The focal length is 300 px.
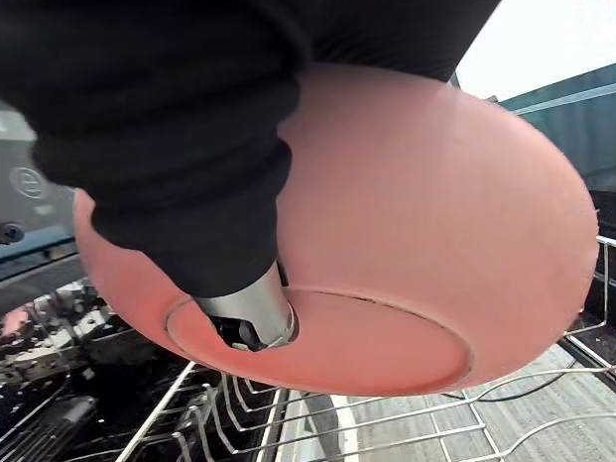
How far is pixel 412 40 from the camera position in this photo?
0.222ft

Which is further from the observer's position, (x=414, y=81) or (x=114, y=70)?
(x=414, y=81)

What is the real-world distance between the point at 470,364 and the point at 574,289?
0.047 m

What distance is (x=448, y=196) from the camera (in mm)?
87

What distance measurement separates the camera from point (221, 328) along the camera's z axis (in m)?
0.089

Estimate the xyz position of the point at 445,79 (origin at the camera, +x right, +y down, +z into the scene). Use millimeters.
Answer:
(36, -39, 80)

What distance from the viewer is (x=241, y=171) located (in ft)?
0.199

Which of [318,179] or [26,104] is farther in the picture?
[318,179]

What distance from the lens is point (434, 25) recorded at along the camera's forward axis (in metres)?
0.063

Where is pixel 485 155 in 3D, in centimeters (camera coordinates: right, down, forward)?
(5.0, -2.1, 8.6)

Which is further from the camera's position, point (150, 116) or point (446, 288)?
point (446, 288)

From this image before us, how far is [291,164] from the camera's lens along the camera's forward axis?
0.240ft

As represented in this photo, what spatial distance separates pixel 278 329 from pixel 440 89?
84 mm

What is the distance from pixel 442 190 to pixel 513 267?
37 millimetres

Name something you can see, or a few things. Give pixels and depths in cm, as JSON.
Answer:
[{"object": "salmon-pink cup", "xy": [410, 243], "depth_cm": 9.0}]

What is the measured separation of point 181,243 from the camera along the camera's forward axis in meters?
0.064

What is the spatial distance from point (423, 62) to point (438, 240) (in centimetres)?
4.8

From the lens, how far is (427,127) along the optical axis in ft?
0.268
